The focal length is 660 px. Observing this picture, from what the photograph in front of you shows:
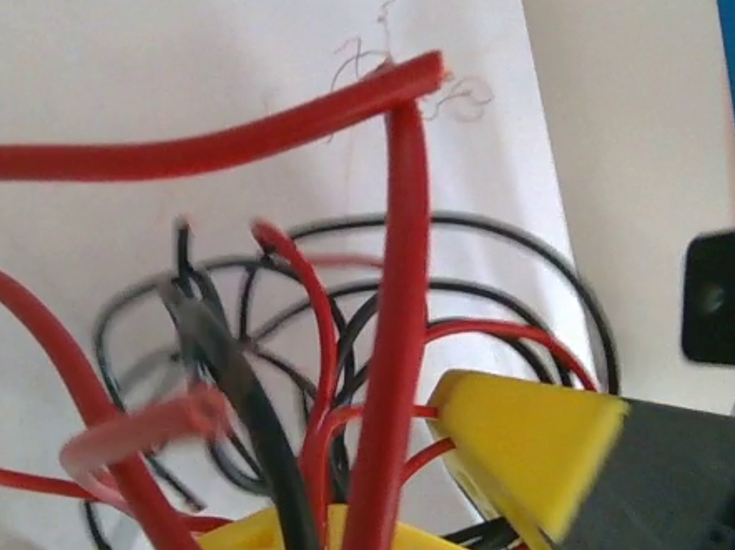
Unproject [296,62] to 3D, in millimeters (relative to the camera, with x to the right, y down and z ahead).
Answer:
(-33, -98, 303)

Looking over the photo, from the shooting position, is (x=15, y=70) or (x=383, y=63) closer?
(x=15, y=70)

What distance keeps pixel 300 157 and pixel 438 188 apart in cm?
12.7

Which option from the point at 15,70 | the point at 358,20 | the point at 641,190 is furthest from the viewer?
the point at 641,190

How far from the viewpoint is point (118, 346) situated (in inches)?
8.23

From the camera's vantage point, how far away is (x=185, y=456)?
0.742 ft

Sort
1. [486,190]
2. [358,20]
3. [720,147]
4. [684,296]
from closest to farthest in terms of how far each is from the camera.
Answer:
[684,296] < [358,20] < [486,190] < [720,147]

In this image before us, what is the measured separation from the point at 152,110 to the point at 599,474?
0.609 ft

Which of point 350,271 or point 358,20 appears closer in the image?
point 350,271

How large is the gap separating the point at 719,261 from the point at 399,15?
248 millimetres

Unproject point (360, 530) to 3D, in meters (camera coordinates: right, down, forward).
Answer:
(-0.001, 0.022, 0.057)

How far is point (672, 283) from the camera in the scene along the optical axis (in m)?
0.607

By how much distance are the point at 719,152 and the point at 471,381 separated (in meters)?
0.495

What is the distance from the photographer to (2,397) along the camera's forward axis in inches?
6.92

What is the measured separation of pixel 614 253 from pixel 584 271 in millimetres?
33

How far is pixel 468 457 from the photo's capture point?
15.6cm

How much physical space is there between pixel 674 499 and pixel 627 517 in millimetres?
12

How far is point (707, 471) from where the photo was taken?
0.490 ft

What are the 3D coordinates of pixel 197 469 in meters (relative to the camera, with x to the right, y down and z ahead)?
(-0.062, 0.070, 0.230)

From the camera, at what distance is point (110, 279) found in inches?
8.25

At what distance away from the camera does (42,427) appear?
0.605 ft

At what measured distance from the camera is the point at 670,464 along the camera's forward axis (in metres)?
0.148

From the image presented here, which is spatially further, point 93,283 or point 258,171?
point 258,171
